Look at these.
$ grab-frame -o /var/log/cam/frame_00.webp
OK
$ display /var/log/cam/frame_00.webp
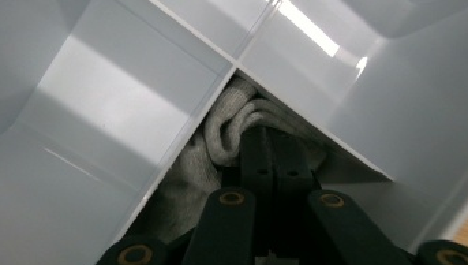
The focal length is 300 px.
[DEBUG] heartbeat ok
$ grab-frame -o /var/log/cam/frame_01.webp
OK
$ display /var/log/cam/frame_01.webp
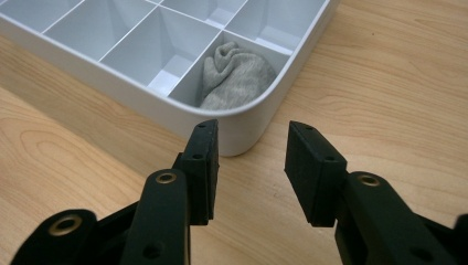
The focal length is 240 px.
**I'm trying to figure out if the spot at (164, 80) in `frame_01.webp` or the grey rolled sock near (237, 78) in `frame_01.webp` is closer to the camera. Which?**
the grey rolled sock near (237, 78) in `frame_01.webp`

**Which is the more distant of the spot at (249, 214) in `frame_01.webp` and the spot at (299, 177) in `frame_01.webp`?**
the spot at (249, 214) in `frame_01.webp`

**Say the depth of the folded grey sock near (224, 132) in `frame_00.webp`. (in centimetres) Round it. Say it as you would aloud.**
ten centimetres

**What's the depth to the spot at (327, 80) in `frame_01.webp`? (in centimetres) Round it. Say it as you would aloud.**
twenty-two centimetres

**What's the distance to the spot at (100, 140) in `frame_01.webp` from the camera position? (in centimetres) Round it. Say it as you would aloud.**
twenty centimetres

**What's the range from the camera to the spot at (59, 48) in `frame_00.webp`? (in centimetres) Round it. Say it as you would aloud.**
twelve centimetres

